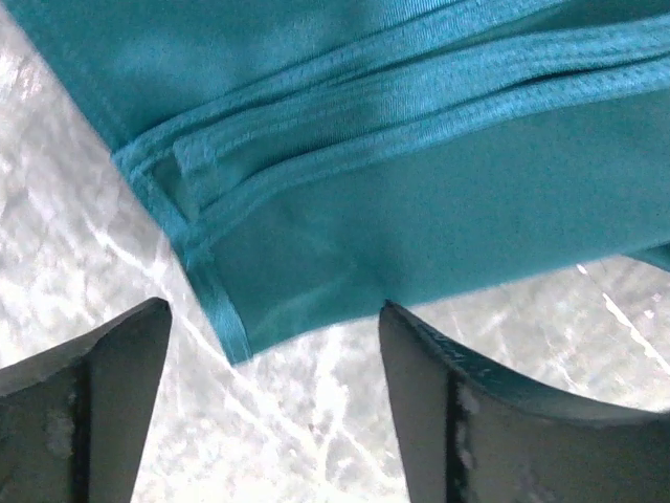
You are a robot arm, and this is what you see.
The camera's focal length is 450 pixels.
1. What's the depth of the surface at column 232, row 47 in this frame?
about 12.1 cm
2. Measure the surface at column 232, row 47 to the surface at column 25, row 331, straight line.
about 13.8 cm
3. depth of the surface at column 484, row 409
about 7.2 cm
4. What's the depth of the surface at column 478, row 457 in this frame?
about 7.3 cm
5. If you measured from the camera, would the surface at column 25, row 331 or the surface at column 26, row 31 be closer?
the surface at column 26, row 31
